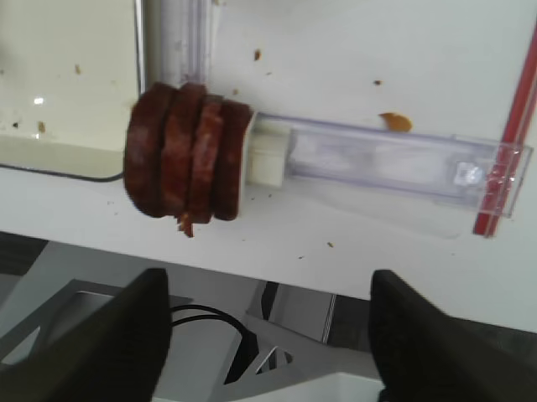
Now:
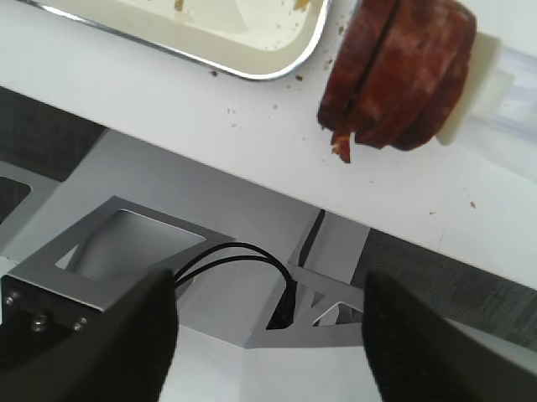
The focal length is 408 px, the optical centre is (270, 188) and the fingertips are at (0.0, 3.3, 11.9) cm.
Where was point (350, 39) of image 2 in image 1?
[127, 155]
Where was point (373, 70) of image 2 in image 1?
[162, 171]
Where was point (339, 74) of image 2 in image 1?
[128, 181]
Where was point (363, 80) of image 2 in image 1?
[158, 180]
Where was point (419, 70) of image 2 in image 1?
[194, 166]
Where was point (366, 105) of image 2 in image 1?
[166, 197]
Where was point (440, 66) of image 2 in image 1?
[208, 160]
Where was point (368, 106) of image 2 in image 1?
[168, 198]
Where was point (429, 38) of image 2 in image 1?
[197, 141]
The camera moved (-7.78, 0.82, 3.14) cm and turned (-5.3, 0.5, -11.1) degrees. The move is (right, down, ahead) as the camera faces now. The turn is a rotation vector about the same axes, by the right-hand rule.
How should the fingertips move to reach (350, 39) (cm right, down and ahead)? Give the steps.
In image 1: (127, 155)
Lens distortion: small
With the camera's turn undone = (127, 155) rotated by (5.3, -0.5, 11.1) degrees = (134, 89)
Disparity in x = 134 − 350 = -216 px
Pixels from centre = 134 − 270 = -136 px
Depth = (focal length × move right − pixels from centre × move ahead) / disparity = (408 × (-7.78) − (-136) × 3.14) / (-216) = (-3174.24 − (-427.04)) / (-216) = -2747.2 / (-216) = 12.7 cm
Right of the camera = (x − centre x) × depth / focal length = (350 − 270) × 12.7 / 408 = 2.5 cm
Down from the camera = (y − centre y) × depth / focal length = (39 − 188) × 12.7 / 408 = -4.6 cm
Offset = (right, down, depth) − fingertips = (2.5, -4.6, 12.7) − (0.0, 3.3, 11.9) = (2.5, -7.9, 0.8) cm
If I closed now, would that point be between the fingertips? no
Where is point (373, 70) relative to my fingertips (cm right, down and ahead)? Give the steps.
In image 1: (162, 171)
Lens distortion: small
With the camera's turn undone = (162, 171) rotated by (5.3, -0.5, 11.1) degrees = (166, 112)
Disparity in x = 166 − 373 = -207 px
Pixels from centre = 166 − 270 = -104 px
Depth = (focal length × move right − pixels from centre × move ahead) / disparity = (408 × (-7.78) − (-104) × 3.14) / (-207) = (-3174.24 − (-326.56)) / (-207) = -2847.68 / (-207) = 13.8 cm
Right of the camera = (x − centre x) × depth / focal length = (373 − 270) × 13.8 / 408 = 3.5 cm
Down from the camera = (y − centre y) × depth / focal length = (70 − 188) × 13.8 / 408 = -4.0 cm
Offset = (right, down, depth) − fingertips = (3.5, -4.0, 13.8) − (0.0, 3.3, 11.9) = (3.5, -7.3, 1.9) cm
If I closed now, would that point be between the fingertips? no
